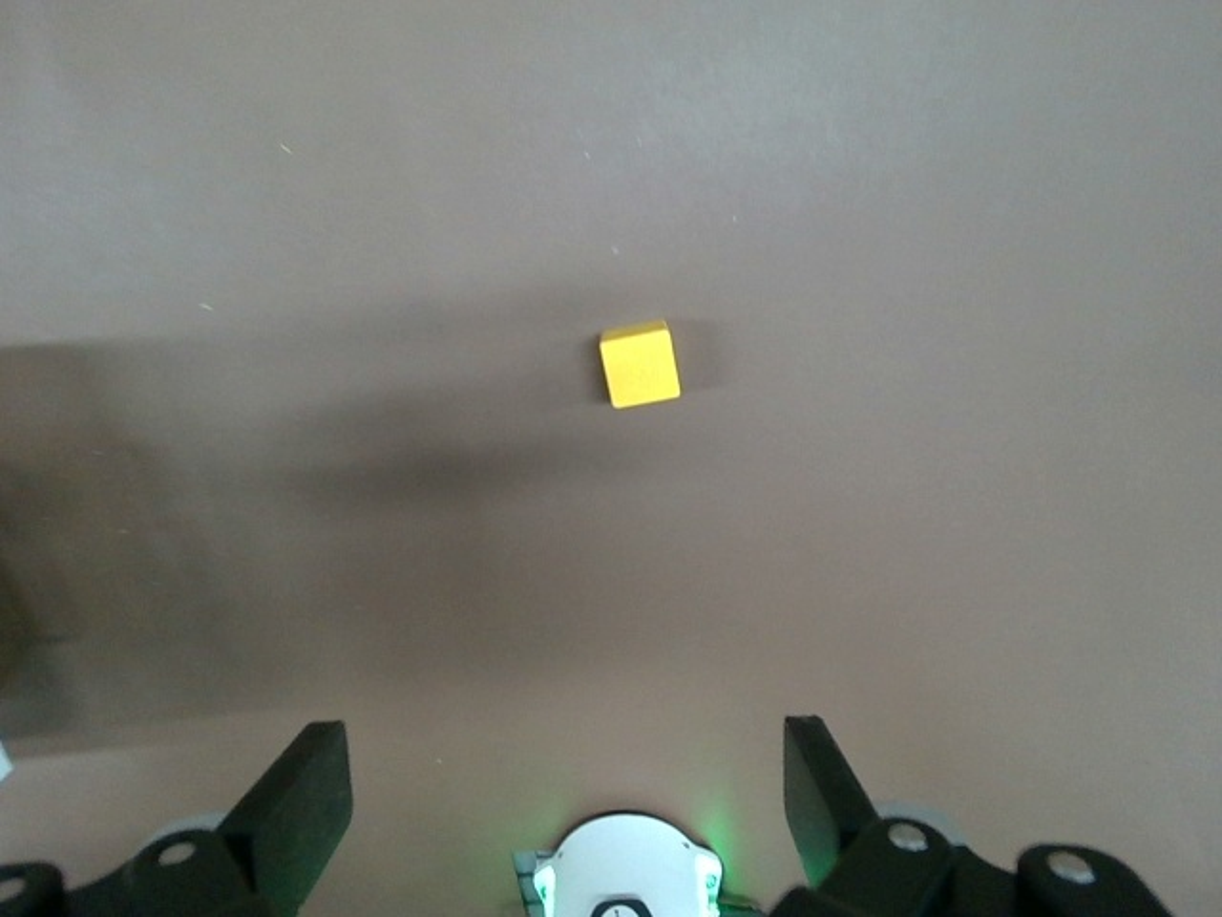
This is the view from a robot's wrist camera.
Planning a pinch grasp on the block located at [638, 352]: how wide is it? In m, please. Format: JSON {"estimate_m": 0.051}
Camera distance of the block located at [638, 352]? In m, please. Format: JSON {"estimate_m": 0.531}
